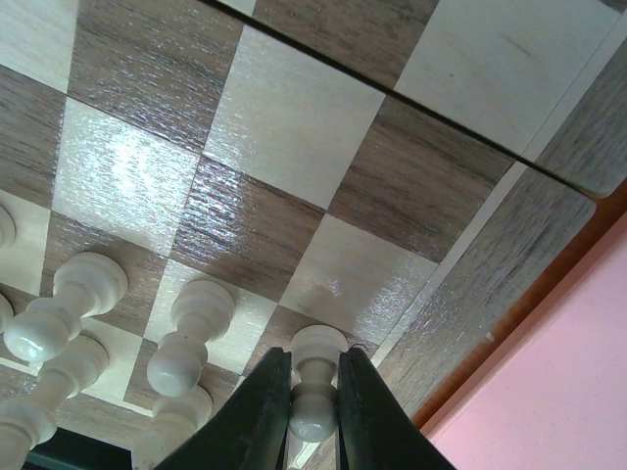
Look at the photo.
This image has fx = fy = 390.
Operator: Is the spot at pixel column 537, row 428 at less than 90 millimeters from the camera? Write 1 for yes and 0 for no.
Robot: 0
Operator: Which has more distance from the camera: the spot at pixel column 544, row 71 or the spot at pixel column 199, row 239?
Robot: spot at pixel column 199, row 239
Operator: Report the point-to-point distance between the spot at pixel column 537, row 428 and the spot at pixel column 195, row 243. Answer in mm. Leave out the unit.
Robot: 146
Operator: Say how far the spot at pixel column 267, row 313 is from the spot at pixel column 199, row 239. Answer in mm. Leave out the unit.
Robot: 27
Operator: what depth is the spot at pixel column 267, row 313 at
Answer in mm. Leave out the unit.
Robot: 104
